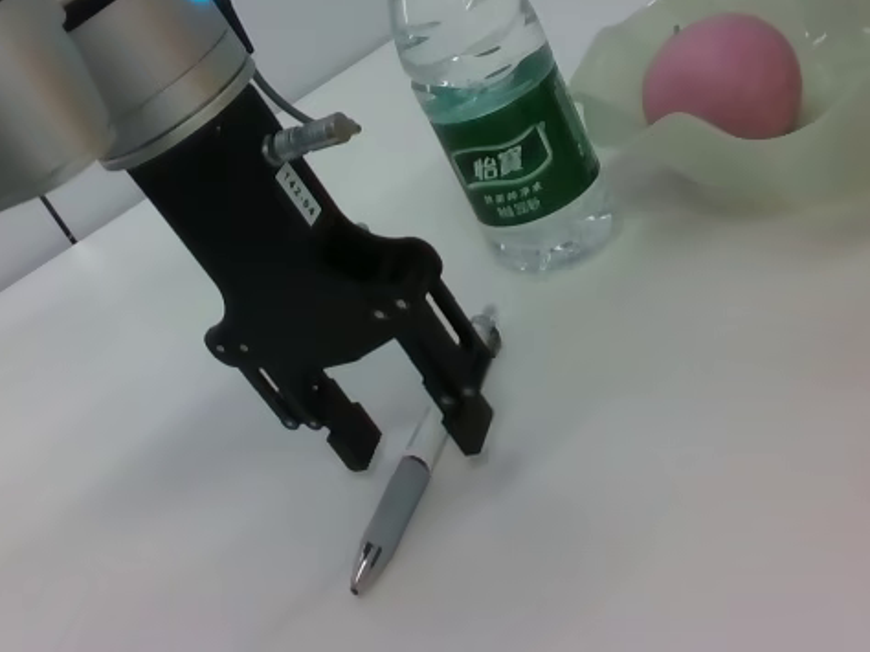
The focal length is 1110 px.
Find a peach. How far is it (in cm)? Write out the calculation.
Position in the image: (724, 79)
Opposite edges: (654, 60), (800, 85)
Size in pixels = √((800 − 654)² + (85 − 60)²) = 148 px
Physical size ≈ 6.1 cm
Depth = focal length × physical size / size in pixels = 1110 × 6.1 / 148 = 45.8 cm
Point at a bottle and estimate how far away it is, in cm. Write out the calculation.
Position in the image: (494, 94)
Opposite edges: (415, 97), (546, 38)
Size in pixels = √((546 − 415)² + (97 − 38)²) = 144 px
Physical size ≈ 5.9 cm
Depth = focal length × physical size / size in pixels = 1110 × 5.9 / 144 = 45.5 cm
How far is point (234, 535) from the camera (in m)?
0.43
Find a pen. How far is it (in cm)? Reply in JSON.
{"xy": [402, 494], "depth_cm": 38.9}
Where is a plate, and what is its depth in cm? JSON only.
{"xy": [850, 175], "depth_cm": 42.7}
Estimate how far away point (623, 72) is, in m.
0.53
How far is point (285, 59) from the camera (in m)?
0.90
